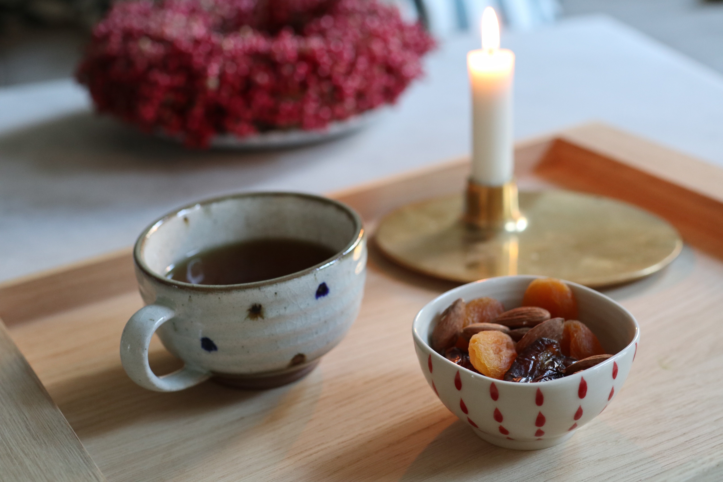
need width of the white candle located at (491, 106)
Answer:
0.022m
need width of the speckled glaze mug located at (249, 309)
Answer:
0.113m
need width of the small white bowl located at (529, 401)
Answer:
0.082m
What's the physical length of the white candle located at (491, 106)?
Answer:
0.101m
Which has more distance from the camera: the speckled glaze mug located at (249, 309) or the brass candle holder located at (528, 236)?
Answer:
The brass candle holder
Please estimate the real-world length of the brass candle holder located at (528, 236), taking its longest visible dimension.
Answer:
0.171m
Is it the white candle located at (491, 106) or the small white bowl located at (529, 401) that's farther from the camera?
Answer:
The white candle
